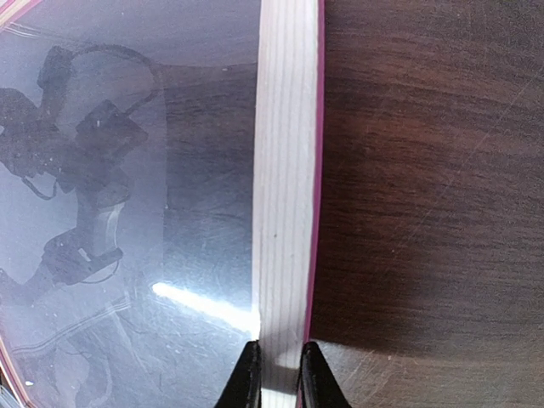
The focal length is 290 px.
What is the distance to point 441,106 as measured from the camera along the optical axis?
3.11 inches

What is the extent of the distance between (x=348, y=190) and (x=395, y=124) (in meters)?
0.027

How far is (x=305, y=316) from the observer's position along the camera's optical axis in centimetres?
7.8

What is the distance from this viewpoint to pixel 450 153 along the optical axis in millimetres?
80

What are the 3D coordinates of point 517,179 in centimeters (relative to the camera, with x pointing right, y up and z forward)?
(8.3, 0.8, 7.5)

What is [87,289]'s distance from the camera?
12.5cm

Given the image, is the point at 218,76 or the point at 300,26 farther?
the point at 218,76

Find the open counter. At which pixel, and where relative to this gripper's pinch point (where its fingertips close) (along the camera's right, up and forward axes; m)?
[425,212], offset (0.047, 0.051, -0.007)

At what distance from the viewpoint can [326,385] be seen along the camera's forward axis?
0.064 m

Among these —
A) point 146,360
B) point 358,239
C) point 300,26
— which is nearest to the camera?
point 300,26

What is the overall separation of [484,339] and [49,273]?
0.747ft

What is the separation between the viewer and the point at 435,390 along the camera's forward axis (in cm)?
9.2

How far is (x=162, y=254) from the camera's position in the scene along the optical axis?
10.9 cm

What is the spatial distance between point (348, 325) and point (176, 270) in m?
0.070

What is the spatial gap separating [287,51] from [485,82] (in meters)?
0.067

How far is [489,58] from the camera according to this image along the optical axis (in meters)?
0.071

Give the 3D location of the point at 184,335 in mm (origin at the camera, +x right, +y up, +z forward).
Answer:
(-39, -57, 111)

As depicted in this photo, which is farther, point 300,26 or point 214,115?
point 214,115
